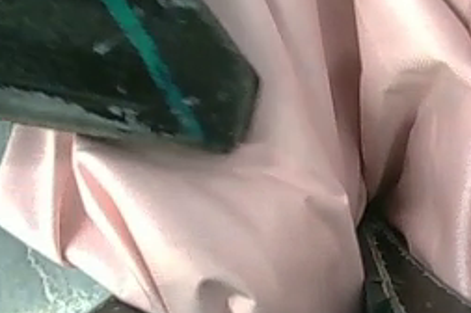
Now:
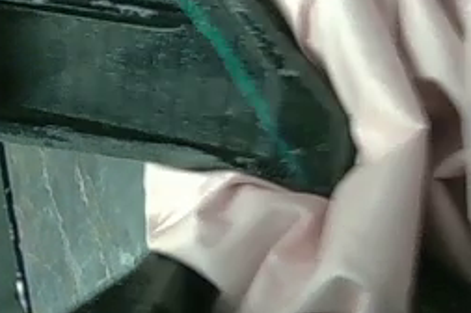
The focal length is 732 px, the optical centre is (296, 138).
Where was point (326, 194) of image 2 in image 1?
moved
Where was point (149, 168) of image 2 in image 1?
moved
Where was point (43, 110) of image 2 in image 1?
moved
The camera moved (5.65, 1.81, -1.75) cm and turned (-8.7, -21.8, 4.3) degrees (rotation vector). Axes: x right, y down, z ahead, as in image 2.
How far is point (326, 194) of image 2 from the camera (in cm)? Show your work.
Match in image 1: it moved, so can't triangulate
Estimated depth ≈ 11.2 cm
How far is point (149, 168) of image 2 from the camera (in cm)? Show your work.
Match in image 1: it moved, so can't triangulate
Estimated depth ≈ 13.1 cm
